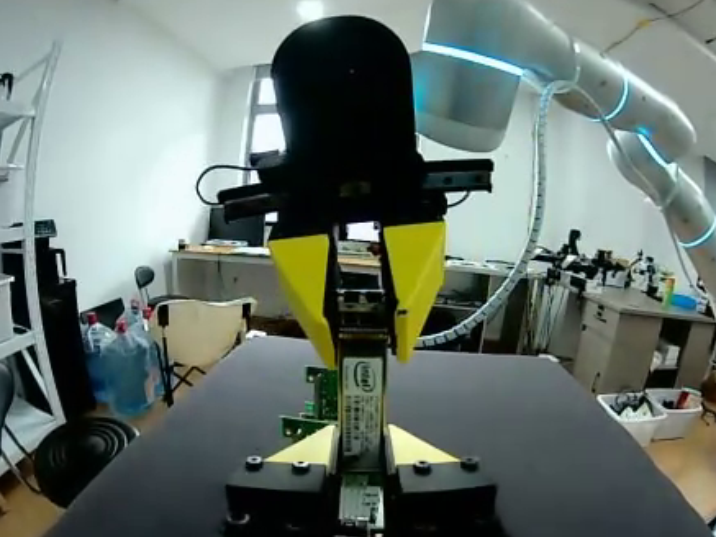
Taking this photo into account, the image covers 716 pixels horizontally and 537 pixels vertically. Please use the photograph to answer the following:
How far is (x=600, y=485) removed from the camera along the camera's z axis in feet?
0.886

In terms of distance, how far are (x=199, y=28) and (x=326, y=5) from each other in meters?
1.069

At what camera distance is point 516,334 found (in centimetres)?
273.8

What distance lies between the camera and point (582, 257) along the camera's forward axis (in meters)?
1.879

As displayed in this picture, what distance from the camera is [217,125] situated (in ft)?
10.232

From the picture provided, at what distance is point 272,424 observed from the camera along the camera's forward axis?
404mm

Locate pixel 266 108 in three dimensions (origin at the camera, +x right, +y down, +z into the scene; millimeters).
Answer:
(-935, -1659, 3197)

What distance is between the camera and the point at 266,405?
1.486ft

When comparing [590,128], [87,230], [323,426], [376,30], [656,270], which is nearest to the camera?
[376,30]

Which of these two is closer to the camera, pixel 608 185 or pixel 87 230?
pixel 87 230

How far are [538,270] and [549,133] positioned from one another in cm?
135.3

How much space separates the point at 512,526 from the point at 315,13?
285.3 centimetres

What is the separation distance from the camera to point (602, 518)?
21.9cm

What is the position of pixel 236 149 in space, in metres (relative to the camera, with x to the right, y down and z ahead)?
(-1.222, -1.225, 3.212)

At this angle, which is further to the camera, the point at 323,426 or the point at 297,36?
the point at 323,426

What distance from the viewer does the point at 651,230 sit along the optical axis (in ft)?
7.802

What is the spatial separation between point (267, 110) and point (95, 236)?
2.123 metres

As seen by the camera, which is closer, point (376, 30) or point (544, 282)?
point (376, 30)

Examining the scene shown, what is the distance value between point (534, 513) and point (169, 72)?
3262mm

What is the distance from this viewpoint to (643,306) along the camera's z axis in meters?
1.529

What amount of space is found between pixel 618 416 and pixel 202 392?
188.2cm

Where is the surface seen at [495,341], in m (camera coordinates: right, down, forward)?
(1.251, 0.645, 2.902)

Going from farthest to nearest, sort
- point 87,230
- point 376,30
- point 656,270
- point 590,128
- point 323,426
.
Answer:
point 590,128 > point 656,270 > point 87,230 > point 323,426 > point 376,30
